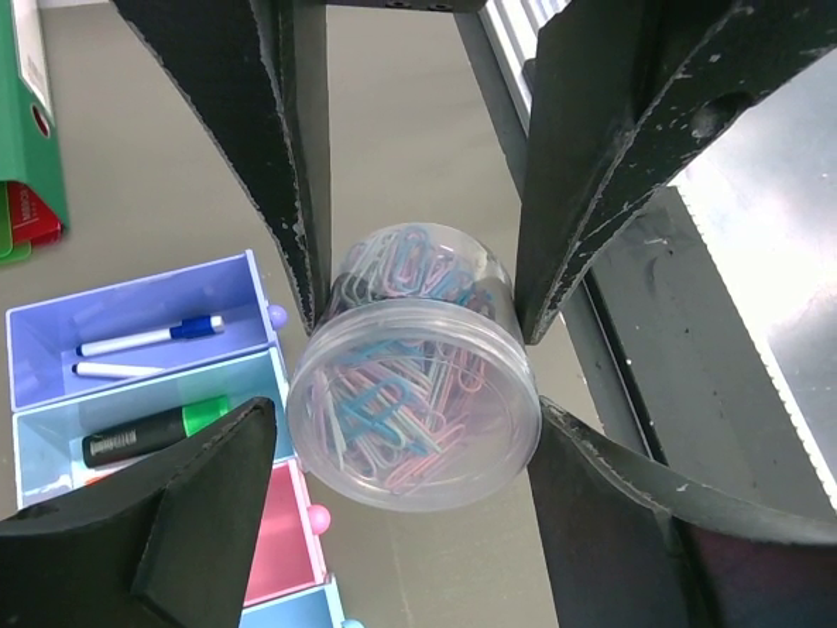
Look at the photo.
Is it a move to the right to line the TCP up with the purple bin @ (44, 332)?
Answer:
no
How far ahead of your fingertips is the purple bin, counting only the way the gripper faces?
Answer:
6.9 inches
